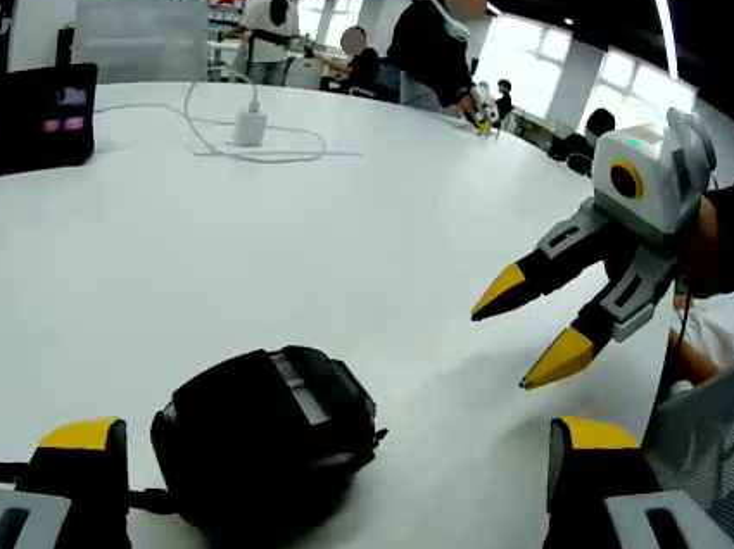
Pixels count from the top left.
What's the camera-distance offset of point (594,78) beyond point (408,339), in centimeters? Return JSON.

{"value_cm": 385.7}

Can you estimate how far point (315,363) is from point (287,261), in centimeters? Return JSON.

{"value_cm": 19.7}

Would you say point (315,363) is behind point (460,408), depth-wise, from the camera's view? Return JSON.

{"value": false}

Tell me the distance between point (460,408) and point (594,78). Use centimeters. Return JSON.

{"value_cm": 599.2}

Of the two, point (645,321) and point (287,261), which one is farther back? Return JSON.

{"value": "point (287,261)"}

